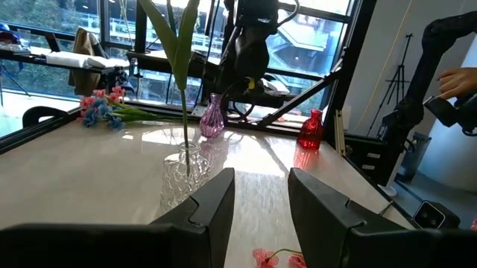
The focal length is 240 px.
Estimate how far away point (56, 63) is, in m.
1.96
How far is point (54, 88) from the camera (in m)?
2.79
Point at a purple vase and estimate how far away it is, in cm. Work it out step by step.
Position in the image: (212, 118)
Opposite edges: (212, 94), (212, 137)
Size in pixels = 137 − 94 = 43 px
True size ≈ 10.9 cm
Distance from the camera = focal length × true size / size in pixels = 240 × 10.9 / 43 = 60.8 cm
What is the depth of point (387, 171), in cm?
86.1
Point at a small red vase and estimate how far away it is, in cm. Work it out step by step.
Position in the image: (311, 129)
Opposite edges: (307, 148), (318, 109)
Size in pixels = √((318 − 307)² + (148 − 109)²) = 41 px
True size ≈ 11.8 cm
Distance from the camera = focal length × true size / size in pixels = 240 × 11.8 / 41 = 69.1 cm
